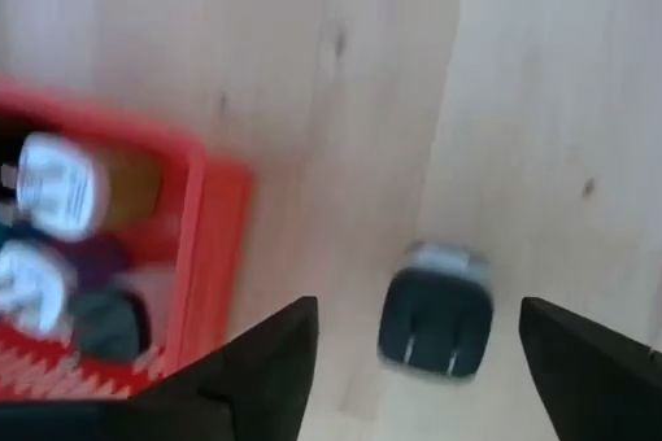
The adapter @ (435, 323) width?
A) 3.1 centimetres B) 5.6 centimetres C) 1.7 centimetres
A
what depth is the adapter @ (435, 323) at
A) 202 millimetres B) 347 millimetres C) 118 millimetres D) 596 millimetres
C
